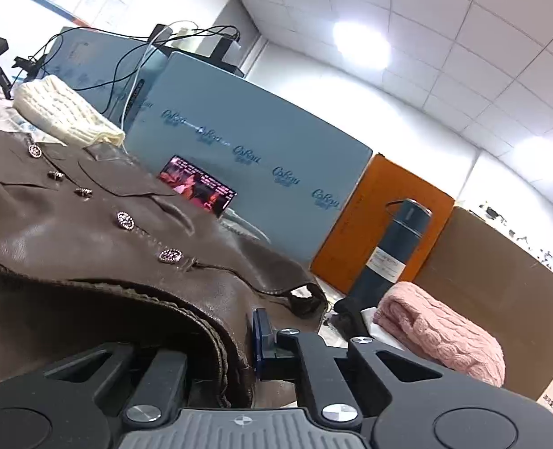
What's the 3D distance the surface at (214,10) to the surface at (291,159)? Use cm. about 340.7cm
I want to know how far the surface at (291,159) is from the camera. Use cm. about 62.2cm
When you look at this photo, can you tell me which of the two, the surface at (463,107) or the surface at (390,200), is positioned farther away from the camera that took it? the surface at (463,107)
